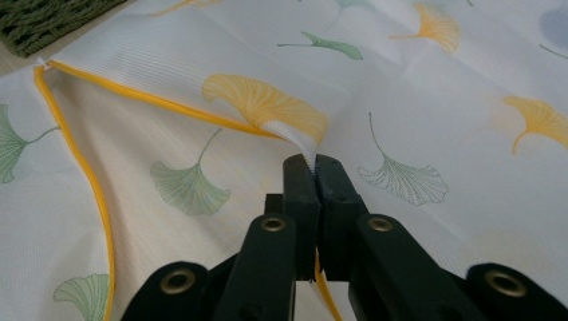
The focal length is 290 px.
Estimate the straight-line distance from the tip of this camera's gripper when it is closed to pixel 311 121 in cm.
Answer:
9.5

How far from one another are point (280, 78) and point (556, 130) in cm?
20.6

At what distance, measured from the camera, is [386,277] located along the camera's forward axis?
0.056m

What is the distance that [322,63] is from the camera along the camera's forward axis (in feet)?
0.750

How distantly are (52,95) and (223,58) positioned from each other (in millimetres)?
121

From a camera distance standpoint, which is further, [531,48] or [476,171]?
[531,48]

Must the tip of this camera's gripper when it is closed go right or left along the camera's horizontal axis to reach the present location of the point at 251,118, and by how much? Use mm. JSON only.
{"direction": "left", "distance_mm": 29}

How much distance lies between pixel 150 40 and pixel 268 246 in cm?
18.8

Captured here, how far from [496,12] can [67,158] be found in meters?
0.363

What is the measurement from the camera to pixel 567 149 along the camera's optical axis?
20.6 cm

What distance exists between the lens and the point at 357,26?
0.808 ft

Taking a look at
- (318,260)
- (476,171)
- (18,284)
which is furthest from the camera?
(476,171)

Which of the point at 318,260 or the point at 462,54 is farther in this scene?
the point at 462,54

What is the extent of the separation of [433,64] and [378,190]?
0.122 m

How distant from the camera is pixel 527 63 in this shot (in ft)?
0.776

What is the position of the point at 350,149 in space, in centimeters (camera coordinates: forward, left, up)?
(20.1, -4.7, 0.8)

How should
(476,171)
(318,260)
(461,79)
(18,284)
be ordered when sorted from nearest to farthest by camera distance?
(318,260)
(18,284)
(476,171)
(461,79)

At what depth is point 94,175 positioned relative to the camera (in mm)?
185

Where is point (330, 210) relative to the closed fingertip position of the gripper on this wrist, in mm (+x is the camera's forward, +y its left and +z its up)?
(-34, -4, -5)

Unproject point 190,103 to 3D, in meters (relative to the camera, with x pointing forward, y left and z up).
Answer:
(0.184, 0.058, 0.037)

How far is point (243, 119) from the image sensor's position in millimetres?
183

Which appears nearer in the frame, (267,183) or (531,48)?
(267,183)

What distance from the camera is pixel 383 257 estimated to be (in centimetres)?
6.0

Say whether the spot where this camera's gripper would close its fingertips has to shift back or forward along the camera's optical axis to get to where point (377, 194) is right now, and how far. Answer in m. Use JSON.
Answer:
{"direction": "forward", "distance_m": 0.076}

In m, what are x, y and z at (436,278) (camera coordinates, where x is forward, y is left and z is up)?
(0.054, -0.029, -0.022)

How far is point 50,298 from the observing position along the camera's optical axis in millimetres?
158

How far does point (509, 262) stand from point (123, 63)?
0.888 feet
